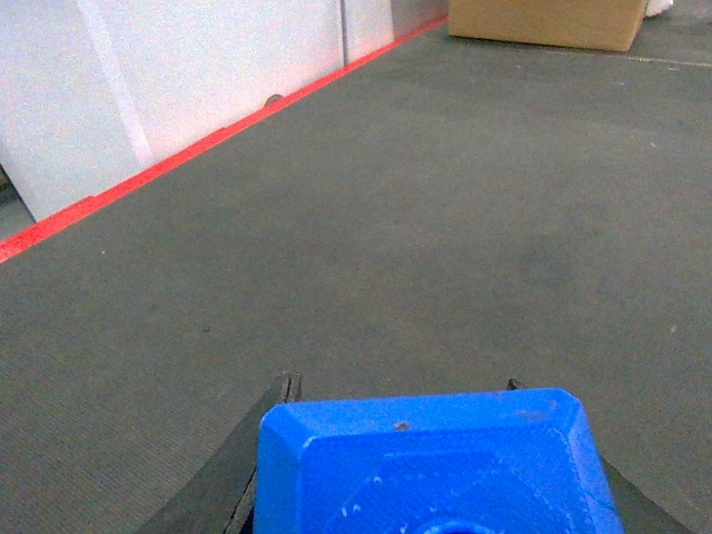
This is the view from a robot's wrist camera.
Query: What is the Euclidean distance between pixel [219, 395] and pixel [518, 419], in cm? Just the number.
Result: 32.6
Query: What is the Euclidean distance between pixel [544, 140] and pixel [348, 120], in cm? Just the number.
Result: 33.2
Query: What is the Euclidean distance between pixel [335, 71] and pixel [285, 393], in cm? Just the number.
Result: 107.0
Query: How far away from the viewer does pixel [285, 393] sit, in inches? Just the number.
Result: 3.7
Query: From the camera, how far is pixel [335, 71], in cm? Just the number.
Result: 103.3
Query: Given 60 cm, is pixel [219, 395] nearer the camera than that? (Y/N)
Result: Y
